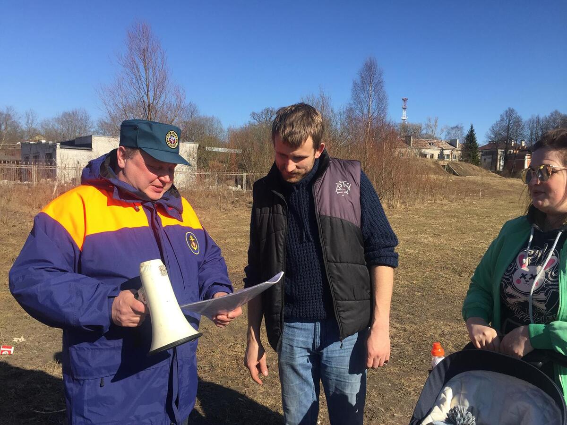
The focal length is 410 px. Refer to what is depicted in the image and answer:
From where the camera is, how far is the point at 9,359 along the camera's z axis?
4.19 m

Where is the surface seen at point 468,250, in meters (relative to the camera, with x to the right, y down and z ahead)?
(4.43, 0.91, 9.87)

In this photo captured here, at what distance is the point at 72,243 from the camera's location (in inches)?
68.6

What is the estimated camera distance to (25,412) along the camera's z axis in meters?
3.31

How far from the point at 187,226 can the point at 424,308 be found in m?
4.65

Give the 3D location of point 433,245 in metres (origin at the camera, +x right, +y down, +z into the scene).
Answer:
(3.82, 0.84, 10.48)

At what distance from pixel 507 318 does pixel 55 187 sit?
16.3m

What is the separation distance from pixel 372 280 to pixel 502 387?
72cm

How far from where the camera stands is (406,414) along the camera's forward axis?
3.35m

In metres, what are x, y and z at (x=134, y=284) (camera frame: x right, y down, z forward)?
(-0.66, 0.32, 1.83)

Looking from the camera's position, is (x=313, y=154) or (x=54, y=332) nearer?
(x=313, y=154)

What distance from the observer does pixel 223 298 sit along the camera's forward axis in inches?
65.6

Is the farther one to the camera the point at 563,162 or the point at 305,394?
the point at 305,394

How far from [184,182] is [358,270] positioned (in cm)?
1875

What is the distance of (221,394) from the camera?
3.68 metres

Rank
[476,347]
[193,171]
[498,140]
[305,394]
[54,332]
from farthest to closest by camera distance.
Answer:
1. [498,140]
2. [193,171]
3. [54,332]
4. [305,394]
5. [476,347]

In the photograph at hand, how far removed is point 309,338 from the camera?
6.91 feet

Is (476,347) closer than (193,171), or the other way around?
(476,347)

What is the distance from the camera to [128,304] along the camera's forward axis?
5.40 ft

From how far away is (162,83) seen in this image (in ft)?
57.9

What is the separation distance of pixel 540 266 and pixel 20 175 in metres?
17.5

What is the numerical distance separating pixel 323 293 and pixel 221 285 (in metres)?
0.55

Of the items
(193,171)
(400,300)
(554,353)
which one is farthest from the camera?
(193,171)
